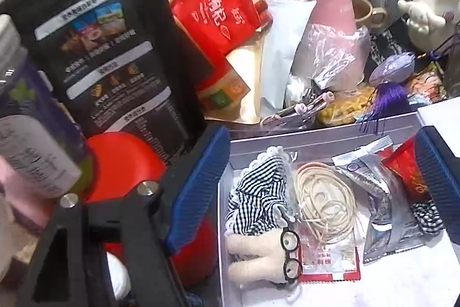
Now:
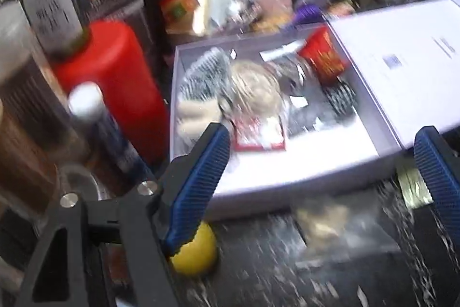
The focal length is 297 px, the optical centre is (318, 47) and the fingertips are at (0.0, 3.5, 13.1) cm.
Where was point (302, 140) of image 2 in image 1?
[380, 266]
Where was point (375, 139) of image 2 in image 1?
out of view
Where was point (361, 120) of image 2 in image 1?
[449, 237]
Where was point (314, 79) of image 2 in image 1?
[402, 199]
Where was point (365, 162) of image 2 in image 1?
[458, 301]
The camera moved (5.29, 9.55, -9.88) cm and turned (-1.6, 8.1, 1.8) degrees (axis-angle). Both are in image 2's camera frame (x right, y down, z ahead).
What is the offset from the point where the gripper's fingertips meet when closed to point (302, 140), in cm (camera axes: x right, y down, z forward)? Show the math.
Match in image 1: (380, 266)
Lens distortion: too large to triangulate
Depth by eye ≈ 33.7 cm
Right of the camera ≈ -1.9 cm
Down from the camera ≈ 10.9 cm
From the fingertips = (right, down, depth) - fingertips = (-1.9, 10.9, 33.7) - (0.0, 3.5, 13.1) = (-1.9, 7.4, 20.6) cm
Would the fingertips close on that exact spot? no
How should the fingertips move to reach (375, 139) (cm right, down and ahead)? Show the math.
Match in image 1: out of view, so can't triangulate
Depth by eye ≈ 32.8 cm
Right of the camera ≈ 6.5 cm
Down from the camera ≈ 10.6 cm
From the fingertips = (right, down, depth) - fingertips = (6.5, 10.6, 32.8) - (0.0, 3.5, 13.1) = (6.5, 7.1, 19.7) cm
Would the fingertips close on that exact spot? no
